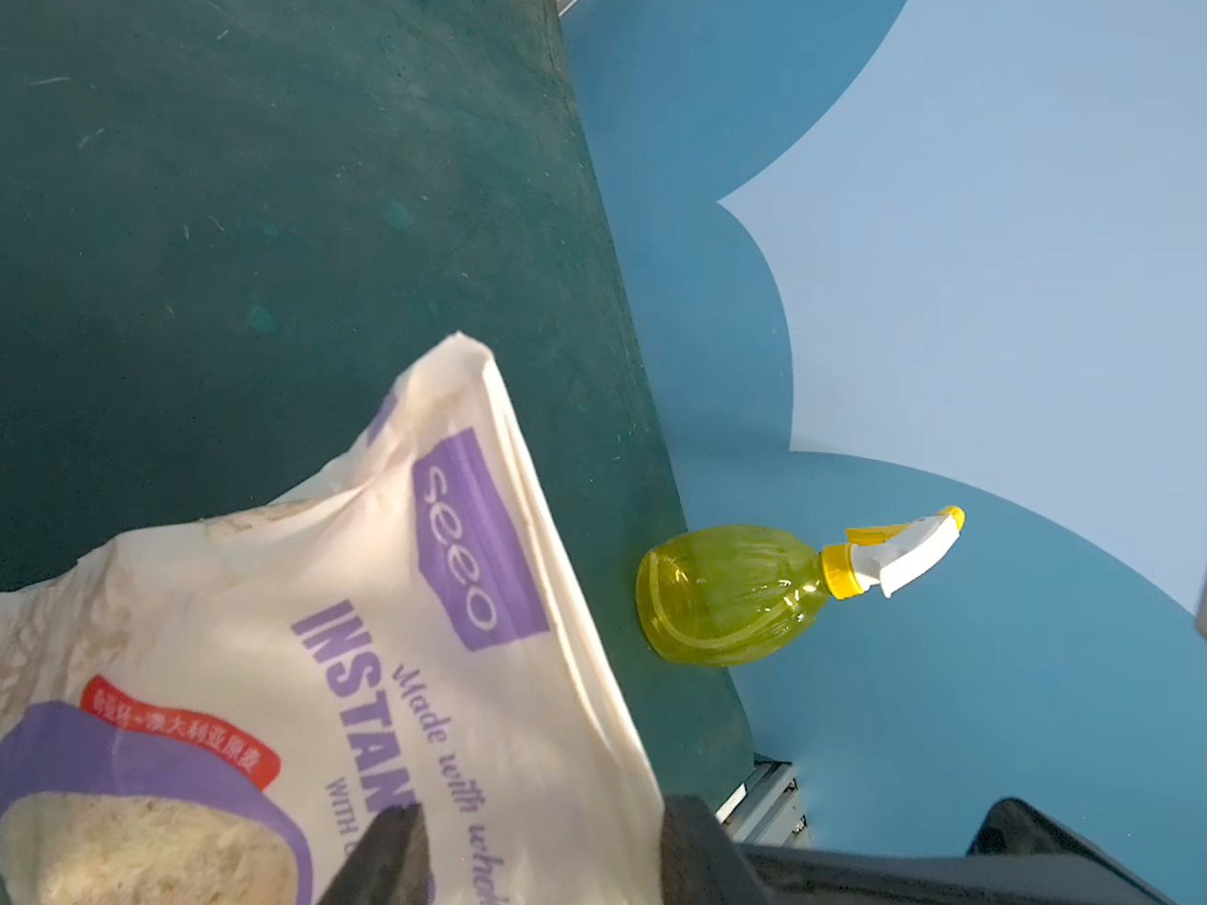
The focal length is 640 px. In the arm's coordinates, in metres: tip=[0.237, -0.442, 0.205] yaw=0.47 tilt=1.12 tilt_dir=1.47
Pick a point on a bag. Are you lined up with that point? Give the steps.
Bag: at (325, 657)
Where the gripper would land if it went straight down: (414, 789)
Gap right in the picture ~ -0.012 m
Gap up in the picture ~ 0.021 m
Picture right, in the arm's axes = (cos(yaw), sin(yaw)) = (cos(0.47), sin(0.47)) = (0.892, 0.453)
Picture up, in the arm's axes = (-sin(yaw), cos(yaw)) = (-0.453, 0.892)
Move = gap right * picture right + gap up * picture up = -0.012 * (0.892, 0.453) + 0.021 * (-0.453, 0.892) = (-0.020, 0.013) m
Target = tip + move = (0.237, -0.442) + (-0.020, 0.013) = (0.217, -0.429) m
Length of the move = sqrt((-0.020)**2 + 0.013**2) = 0.024 m
Lined up (within 0.02 m)? 0.024 >= 0.02, so no
